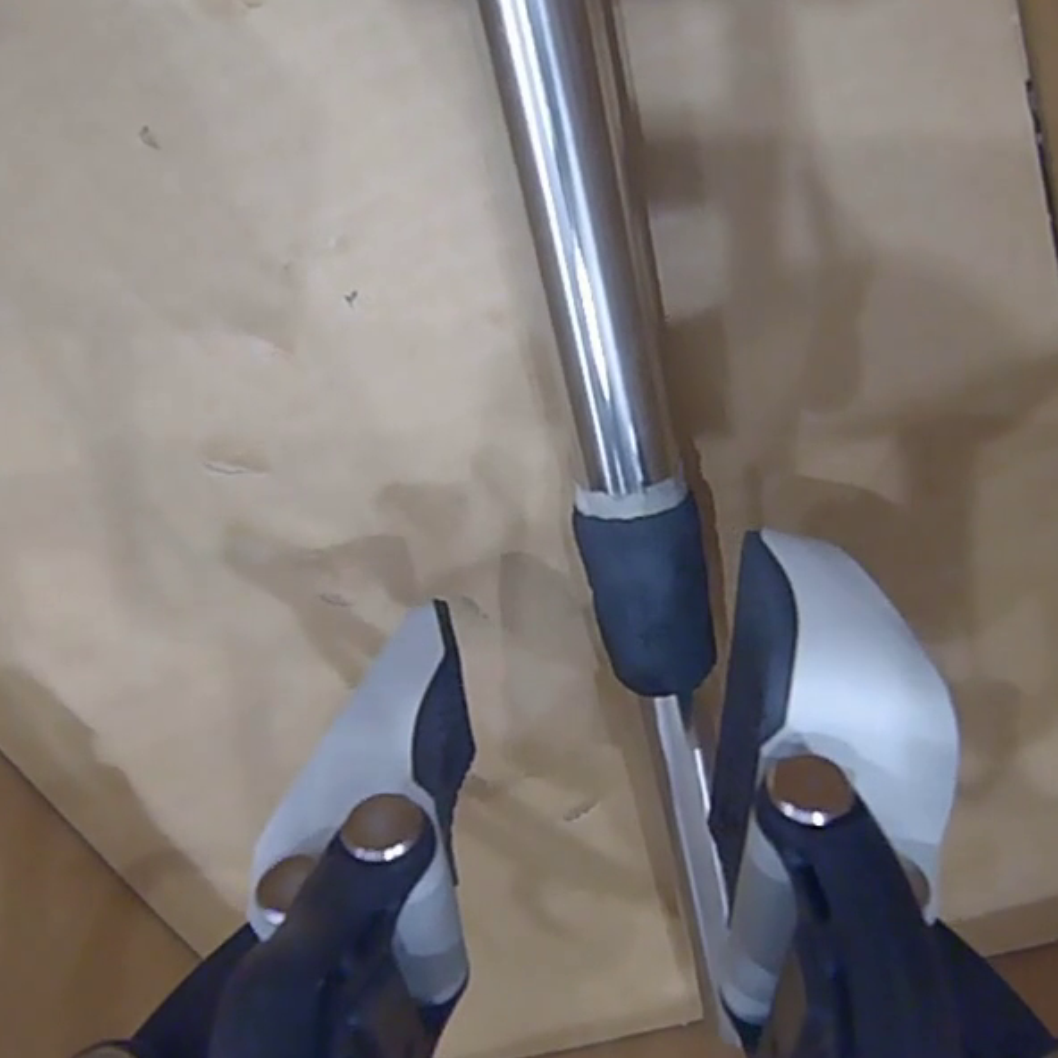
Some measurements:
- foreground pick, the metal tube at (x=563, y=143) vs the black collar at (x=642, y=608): The metal tube
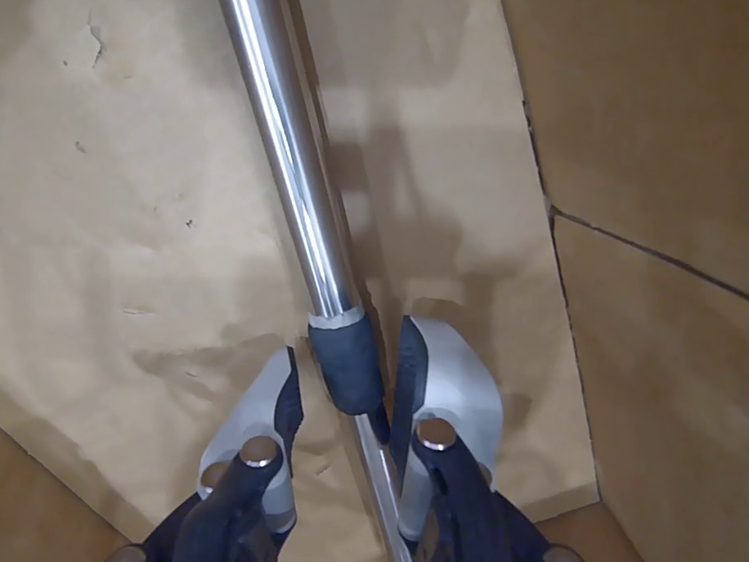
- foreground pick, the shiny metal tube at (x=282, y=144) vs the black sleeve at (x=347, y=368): The shiny metal tube
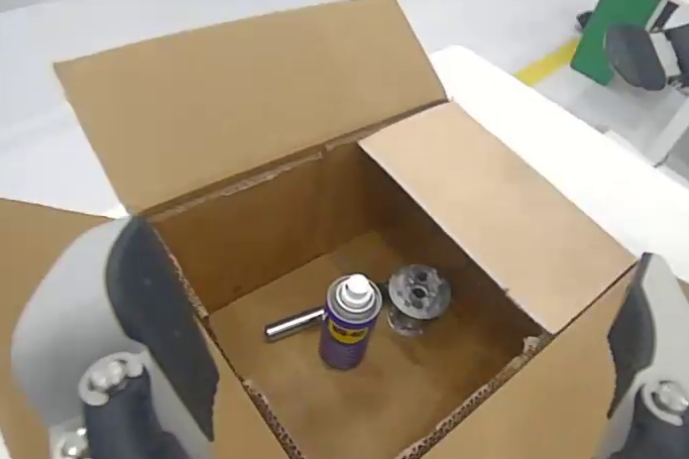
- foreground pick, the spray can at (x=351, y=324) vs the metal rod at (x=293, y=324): The spray can
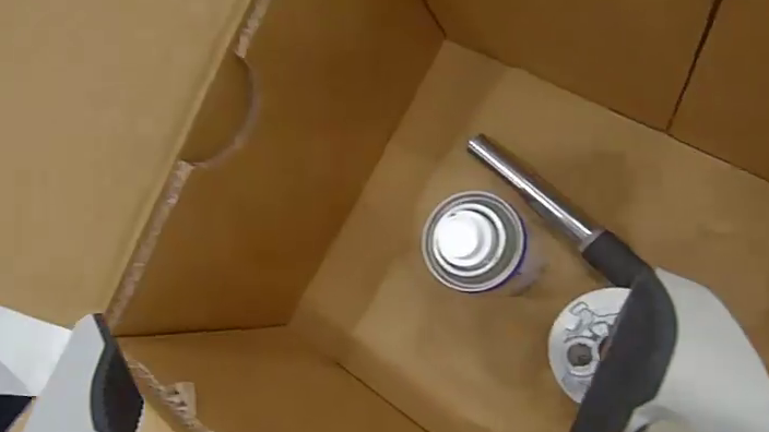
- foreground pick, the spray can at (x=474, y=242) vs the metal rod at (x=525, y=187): The spray can
